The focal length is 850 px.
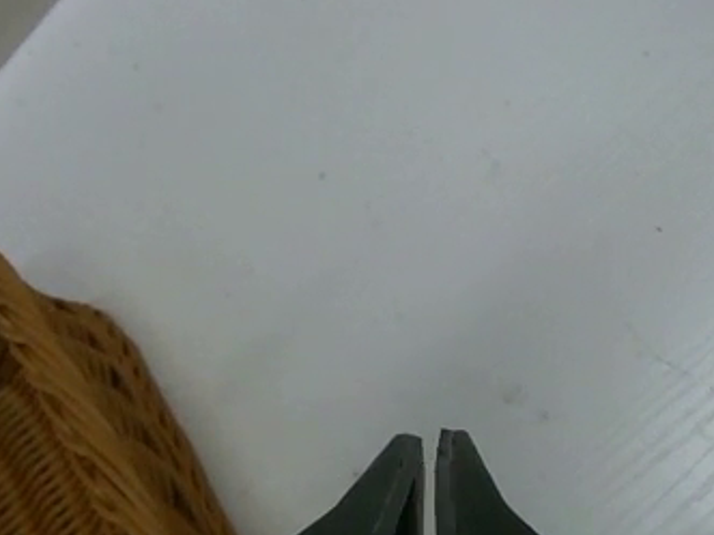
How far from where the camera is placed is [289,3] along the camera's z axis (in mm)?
376

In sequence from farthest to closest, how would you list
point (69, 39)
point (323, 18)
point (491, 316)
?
point (69, 39) > point (323, 18) > point (491, 316)

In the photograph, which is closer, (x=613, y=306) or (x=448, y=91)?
(x=613, y=306)

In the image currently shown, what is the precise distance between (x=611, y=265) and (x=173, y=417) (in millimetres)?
176

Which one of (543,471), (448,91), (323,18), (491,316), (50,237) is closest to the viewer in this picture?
(543,471)

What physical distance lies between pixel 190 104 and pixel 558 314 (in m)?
0.205

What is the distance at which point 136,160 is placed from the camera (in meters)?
0.397

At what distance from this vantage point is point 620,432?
0.237m

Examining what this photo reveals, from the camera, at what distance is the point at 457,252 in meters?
0.289

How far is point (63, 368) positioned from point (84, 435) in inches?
1.11

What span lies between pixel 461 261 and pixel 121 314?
159mm

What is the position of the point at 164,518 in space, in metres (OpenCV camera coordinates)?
(-0.058, 0.076, 0.259)

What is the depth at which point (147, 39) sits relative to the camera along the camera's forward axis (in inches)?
16.62

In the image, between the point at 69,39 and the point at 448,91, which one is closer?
the point at 448,91

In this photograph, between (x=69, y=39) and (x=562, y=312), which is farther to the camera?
(x=69, y=39)

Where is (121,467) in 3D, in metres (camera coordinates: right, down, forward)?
(-0.069, 0.059, 0.255)

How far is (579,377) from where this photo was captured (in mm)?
250

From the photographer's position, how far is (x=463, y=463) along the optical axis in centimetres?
12.1

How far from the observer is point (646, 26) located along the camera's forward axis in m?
0.278

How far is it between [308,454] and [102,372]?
0.276 feet

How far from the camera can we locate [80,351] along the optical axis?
1.049 feet

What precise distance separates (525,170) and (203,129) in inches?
6.15

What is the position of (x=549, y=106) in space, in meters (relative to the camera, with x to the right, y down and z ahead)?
(0.066, -0.055, 0.288)
